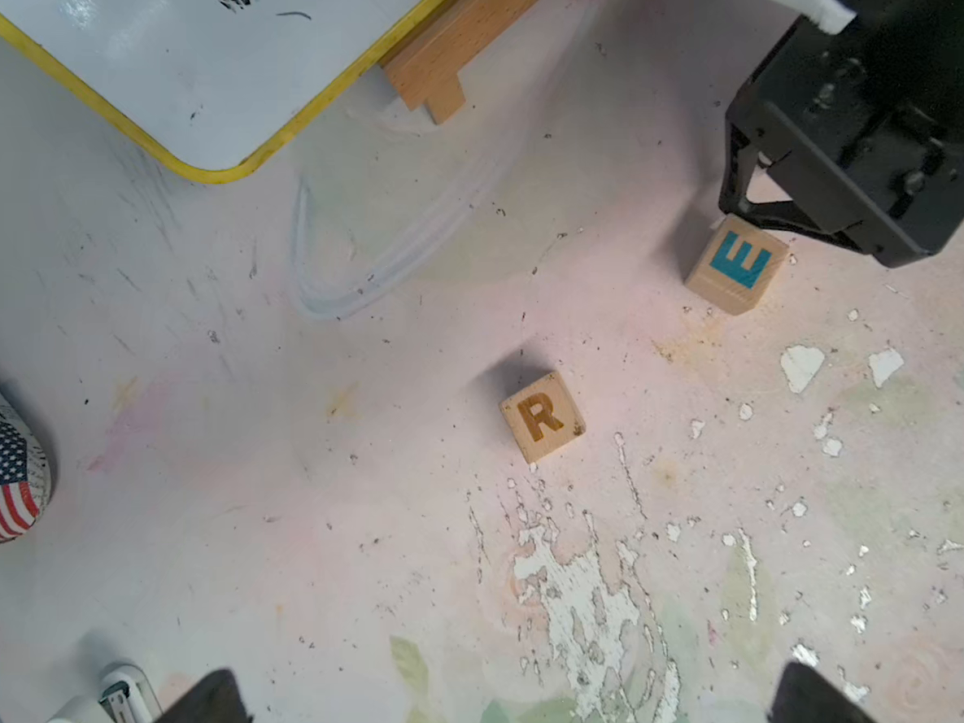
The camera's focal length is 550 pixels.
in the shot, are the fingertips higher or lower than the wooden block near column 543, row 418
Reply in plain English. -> The fingertips are lower in the shot.
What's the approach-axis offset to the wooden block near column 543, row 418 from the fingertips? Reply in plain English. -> The remaining forward travel before the fingers are even with the wooden block near column 543, row 418 is 146 mm.
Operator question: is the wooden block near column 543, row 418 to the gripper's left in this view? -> No
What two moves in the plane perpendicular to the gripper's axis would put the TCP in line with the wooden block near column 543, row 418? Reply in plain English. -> Aligning the claw with the wooden block near column 543, row 418 in the gripper's frame takes 16 mm to the right and 44 mm down.
